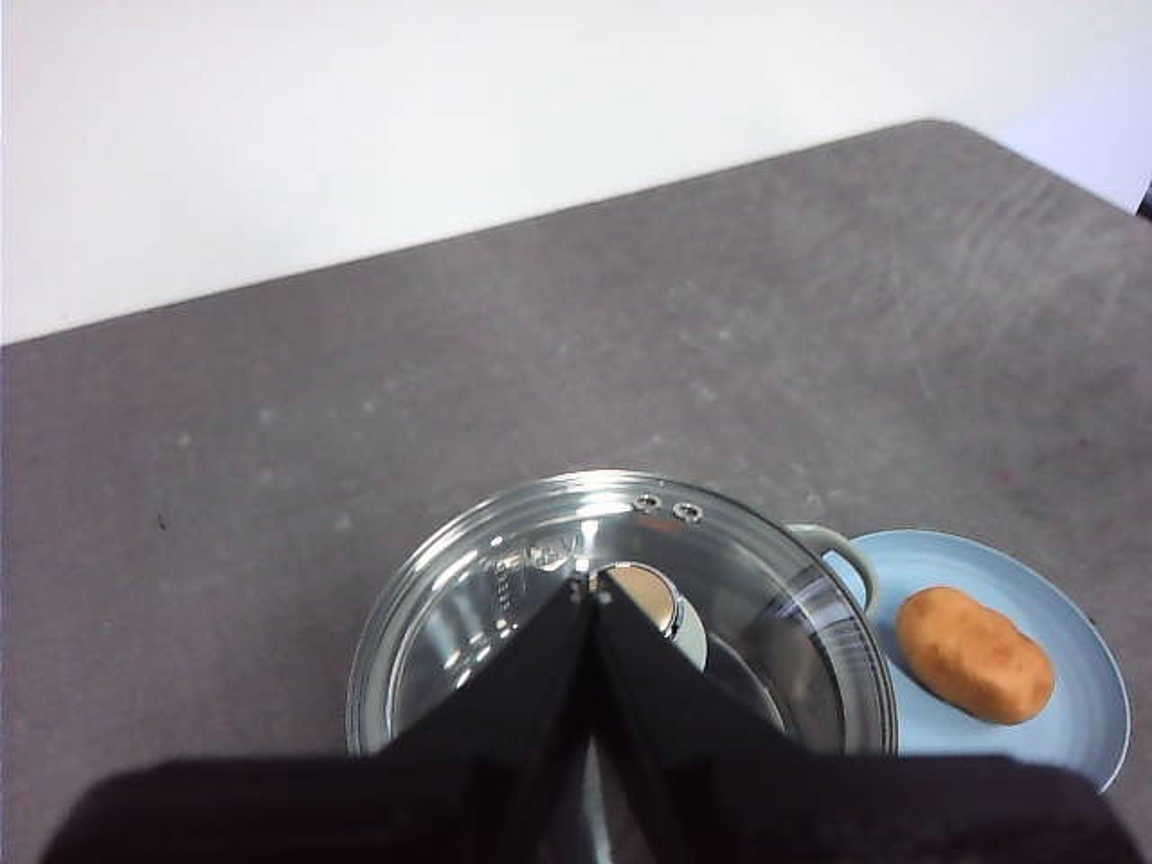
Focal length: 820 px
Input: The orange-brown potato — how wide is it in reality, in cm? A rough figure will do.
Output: Maybe 6 centimeters.
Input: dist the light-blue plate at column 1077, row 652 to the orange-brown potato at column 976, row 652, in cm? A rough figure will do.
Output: Estimated: 10 centimeters.
